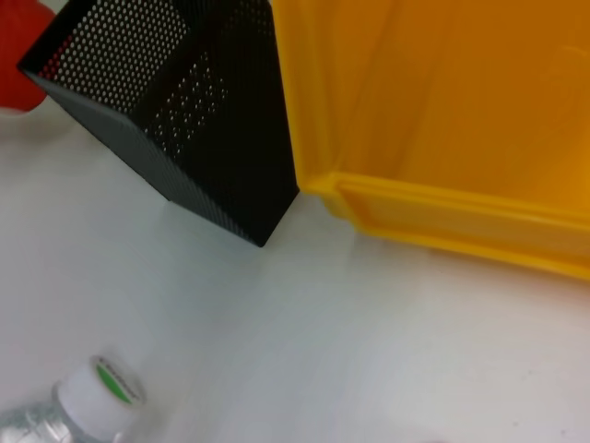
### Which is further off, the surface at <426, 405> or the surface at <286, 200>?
surface at <286, 200>

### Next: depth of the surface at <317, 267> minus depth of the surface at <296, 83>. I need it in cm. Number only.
7.8

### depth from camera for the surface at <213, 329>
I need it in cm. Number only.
26.3

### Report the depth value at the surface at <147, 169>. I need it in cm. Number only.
25.4

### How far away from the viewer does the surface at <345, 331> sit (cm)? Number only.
24.0

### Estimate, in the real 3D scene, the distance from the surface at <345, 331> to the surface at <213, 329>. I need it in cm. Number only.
6.5

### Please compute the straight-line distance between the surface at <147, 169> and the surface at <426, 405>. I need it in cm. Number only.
15.6

